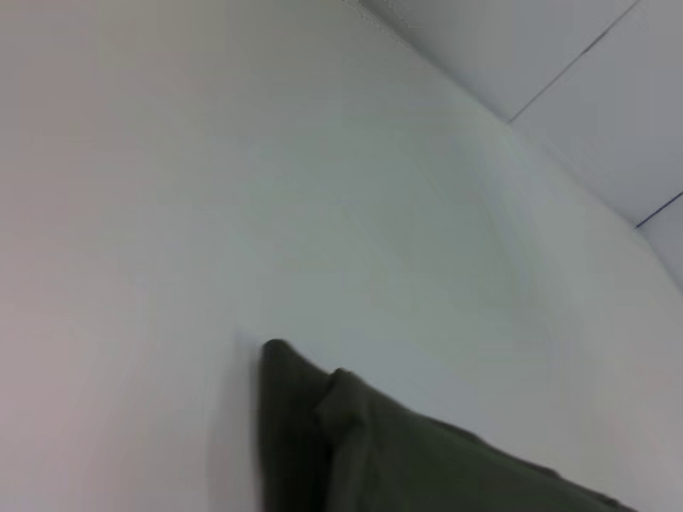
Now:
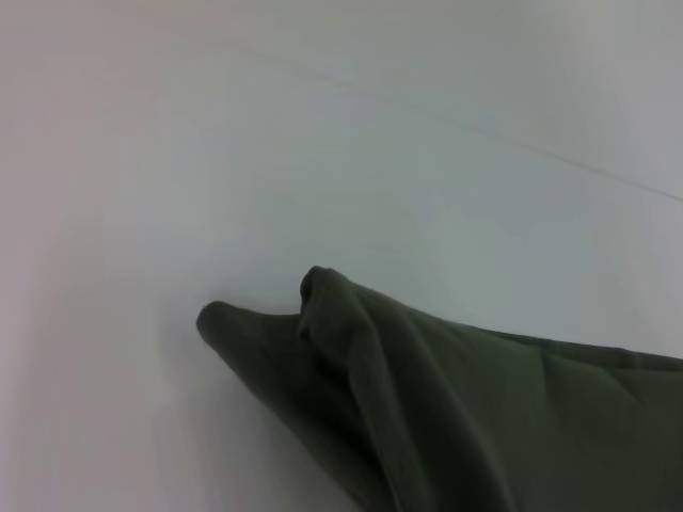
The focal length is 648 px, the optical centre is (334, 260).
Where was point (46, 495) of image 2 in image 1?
[75, 450]
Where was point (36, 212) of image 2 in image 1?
[100, 223]
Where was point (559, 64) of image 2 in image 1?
[516, 249]
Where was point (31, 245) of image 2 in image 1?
[92, 246]
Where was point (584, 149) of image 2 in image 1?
[537, 317]
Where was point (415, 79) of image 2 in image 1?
[405, 223]
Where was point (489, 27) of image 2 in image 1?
[462, 206]
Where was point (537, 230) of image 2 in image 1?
[501, 367]
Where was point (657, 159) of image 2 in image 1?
[596, 344]
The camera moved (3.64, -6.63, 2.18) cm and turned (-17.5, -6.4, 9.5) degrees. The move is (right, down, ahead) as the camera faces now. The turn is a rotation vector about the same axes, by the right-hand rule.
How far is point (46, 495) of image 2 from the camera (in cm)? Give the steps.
Match in image 1: (75, 450)
Lens distortion: small
Without the rotation = (75, 450) rotated by (17.5, 6.4, -9.5) degrees = (182, 275)
Parallax in y = 275 - 495 = -220 px
Pixels from centre = 275 - 260 = 15 px
Depth = (focal length * move down - pixels from centre * move ahead) / parallax = (648 * (-6.63) - 15 * 2.18) / (-220) = (-4296.24 - 32.7) / (-220) = -4328.94 / (-220) = 19.7 cm
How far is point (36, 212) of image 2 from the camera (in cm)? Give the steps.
Match in image 1: (100, 223)
Lens distortion: small
Without the rotation = (100, 223) rotated by (17.5, 6.4, -9.5) degrees = (149, 56)
Parallax in y = 56 - 212 = -156 px
Pixels from centre = 56 - 260 = -204 px
Depth = (focal length * move down - pixels from centre * move ahead) / parallax = (648 * (-6.63) - (-204) * 2.18) / (-156) = (-4296.24 - (-444.72)) / (-156) = -3851.52 / (-156) = 24.7 cm
